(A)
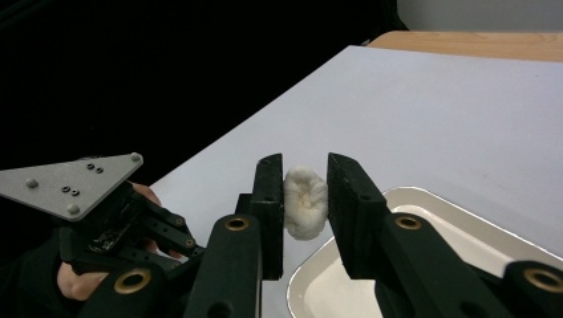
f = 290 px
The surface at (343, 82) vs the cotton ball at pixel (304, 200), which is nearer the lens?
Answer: That would be the cotton ball at pixel (304, 200).
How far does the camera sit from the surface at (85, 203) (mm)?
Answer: It's roughly 185 mm from the lens.
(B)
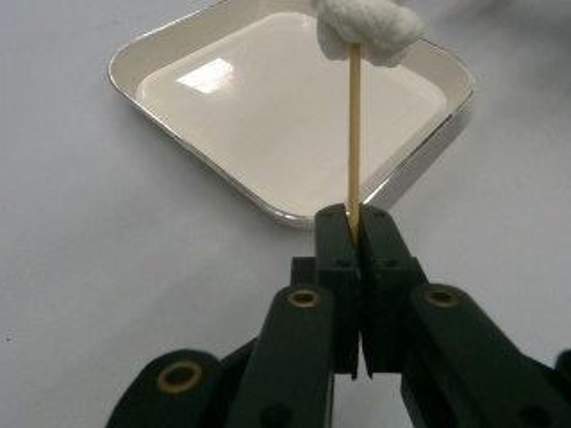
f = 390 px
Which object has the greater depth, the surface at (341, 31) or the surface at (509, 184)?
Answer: The surface at (509, 184) is further away.
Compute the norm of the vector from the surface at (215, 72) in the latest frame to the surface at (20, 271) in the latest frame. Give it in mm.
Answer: Estimated: 137 mm.
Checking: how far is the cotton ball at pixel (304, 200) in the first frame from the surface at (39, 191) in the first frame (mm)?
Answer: I get 190 mm.
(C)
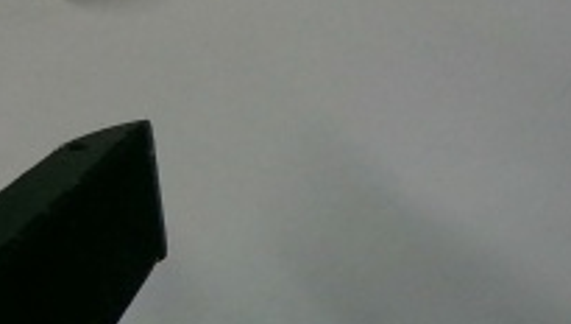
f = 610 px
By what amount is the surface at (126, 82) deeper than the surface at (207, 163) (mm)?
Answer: Roughly 22 mm farther from the camera.
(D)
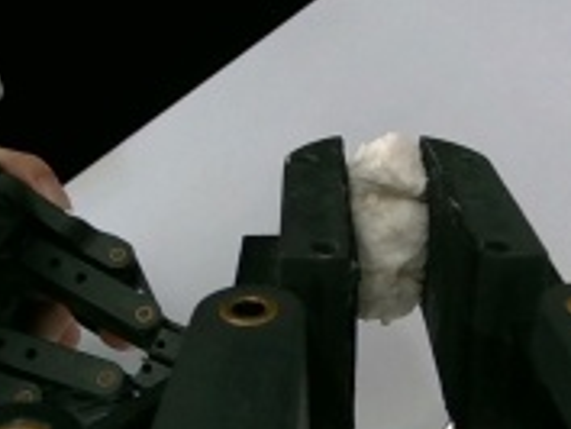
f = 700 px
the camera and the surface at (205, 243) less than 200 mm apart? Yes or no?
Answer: no
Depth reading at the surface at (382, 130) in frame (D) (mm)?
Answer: It's 341 mm away.
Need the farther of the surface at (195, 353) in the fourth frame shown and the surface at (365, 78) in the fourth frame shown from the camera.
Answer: The more distant is the surface at (365, 78) in the fourth frame shown.
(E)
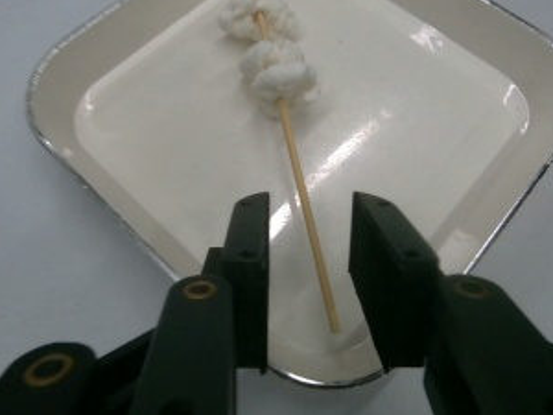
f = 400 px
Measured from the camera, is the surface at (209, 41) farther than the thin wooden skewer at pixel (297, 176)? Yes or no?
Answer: yes
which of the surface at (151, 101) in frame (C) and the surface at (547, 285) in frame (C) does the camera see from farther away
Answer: The surface at (151, 101) in frame (C) is deeper.
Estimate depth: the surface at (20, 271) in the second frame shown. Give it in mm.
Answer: Roughly 148 mm.
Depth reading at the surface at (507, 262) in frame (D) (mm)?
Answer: Depth: 75 mm.
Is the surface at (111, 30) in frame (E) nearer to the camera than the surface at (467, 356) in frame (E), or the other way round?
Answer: It looks like the surface at (467, 356) in frame (E) is nearer.
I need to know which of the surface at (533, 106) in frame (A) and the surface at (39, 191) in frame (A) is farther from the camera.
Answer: That would be the surface at (533, 106) in frame (A).
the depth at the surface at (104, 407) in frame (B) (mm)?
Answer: Around 123 mm.
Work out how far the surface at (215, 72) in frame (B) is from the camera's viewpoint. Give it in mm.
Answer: 218 mm from the camera.
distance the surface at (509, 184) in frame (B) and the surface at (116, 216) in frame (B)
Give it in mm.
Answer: The distance is about 182 mm.
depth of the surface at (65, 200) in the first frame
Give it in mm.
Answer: About 184 mm.
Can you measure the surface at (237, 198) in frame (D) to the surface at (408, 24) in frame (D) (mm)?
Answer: 143 mm or so.
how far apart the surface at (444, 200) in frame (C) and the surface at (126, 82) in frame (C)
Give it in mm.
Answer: approx 90 mm
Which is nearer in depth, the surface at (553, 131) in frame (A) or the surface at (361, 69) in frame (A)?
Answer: The surface at (553, 131) in frame (A) is closer.
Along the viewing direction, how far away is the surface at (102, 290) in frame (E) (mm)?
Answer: Maybe 125 mm.
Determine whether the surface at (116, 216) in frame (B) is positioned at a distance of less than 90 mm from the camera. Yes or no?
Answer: no
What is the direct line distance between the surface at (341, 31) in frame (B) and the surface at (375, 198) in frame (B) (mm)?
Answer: Close to 89 mm.
